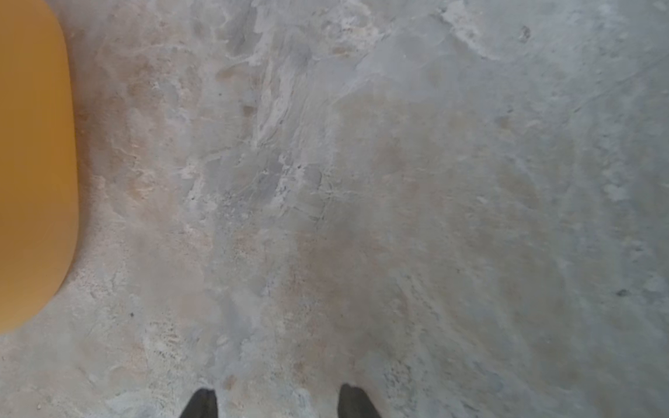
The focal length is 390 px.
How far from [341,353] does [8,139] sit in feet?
0.416

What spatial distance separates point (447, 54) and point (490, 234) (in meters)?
0.058

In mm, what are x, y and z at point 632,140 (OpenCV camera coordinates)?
(87, -20, 131)

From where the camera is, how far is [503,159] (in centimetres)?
13.5

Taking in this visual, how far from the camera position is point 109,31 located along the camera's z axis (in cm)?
16.0

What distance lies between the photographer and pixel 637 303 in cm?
12.8

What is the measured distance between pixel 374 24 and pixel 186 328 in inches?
4.98

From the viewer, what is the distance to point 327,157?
0.468 ft

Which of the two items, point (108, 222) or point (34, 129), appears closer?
point (34, 129)

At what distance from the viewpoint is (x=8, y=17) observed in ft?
0.389

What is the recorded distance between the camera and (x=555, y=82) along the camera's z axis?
0.442ft

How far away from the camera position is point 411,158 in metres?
0.139

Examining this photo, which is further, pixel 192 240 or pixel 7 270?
pixel 192 240

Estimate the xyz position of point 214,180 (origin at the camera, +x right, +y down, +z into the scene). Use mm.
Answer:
(-48, -10, 148)

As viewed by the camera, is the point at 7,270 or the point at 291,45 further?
the point at 291,45

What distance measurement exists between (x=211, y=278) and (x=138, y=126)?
0.068m

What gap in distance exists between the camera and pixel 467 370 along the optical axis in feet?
0.435

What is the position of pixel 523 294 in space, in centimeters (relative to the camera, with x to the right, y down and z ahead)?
(5.6, 2.4, 13.2)

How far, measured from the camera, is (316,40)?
5.76 inches

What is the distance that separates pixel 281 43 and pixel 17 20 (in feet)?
0.318

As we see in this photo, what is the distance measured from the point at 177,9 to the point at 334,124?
85mm
